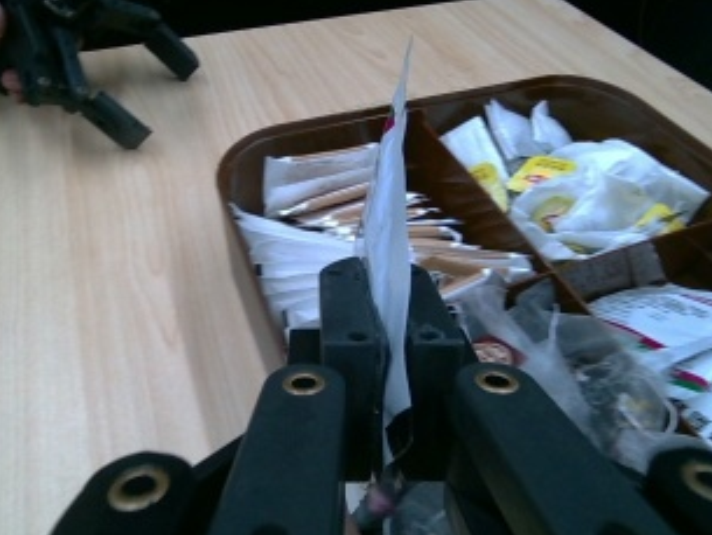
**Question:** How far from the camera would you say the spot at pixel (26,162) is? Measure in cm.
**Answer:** 32.5cm

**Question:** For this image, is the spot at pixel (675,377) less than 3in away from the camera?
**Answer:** no

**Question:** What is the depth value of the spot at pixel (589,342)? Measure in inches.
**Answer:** 7.8in

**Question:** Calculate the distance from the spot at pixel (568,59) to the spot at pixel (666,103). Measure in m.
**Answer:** 0.092m

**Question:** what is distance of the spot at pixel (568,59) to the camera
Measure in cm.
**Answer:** 47.3cm

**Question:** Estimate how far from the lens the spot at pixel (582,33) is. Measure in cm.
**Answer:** 51.2cm

